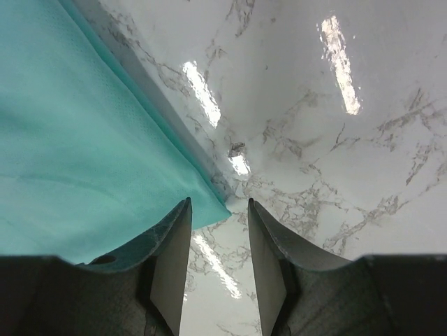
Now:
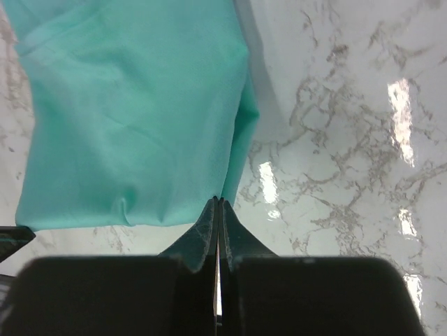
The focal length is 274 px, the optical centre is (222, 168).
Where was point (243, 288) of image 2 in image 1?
on the gripper
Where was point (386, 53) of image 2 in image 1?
[282, 146]
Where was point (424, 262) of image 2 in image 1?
hidden
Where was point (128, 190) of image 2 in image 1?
hidden
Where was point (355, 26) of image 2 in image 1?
[245, 126]
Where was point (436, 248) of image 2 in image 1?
hidden
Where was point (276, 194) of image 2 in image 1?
[222, 264]
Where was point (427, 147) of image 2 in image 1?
[340, 214]
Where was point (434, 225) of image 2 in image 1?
hidden
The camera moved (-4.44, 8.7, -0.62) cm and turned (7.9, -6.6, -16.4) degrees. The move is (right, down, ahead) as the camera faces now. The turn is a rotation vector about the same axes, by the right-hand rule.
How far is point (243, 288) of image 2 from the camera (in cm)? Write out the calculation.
Match in image 1: it moves with the camera, so can't triangulate
Depth ≈ 3.3 cm
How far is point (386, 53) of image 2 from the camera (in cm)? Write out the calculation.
Match in image 1: (282, 146)
Lens distortion: small
Without the rotation = (282, 146) rotated by (-7.9, 6.6, 16.4) degrees = (314, 206)
Disparity in y = 206 - 53 = 153 px
Pixels from centre = 206 - 168 = 38 px
Depth = (focal length × move down - pixels from centre × move ahead) / disparity = (274 × 8.7 - 38 × (-0.62)) / 153 = (2383.8 - (-23.56)) / 153 = 2407.36 / 153 = 15.7 cm
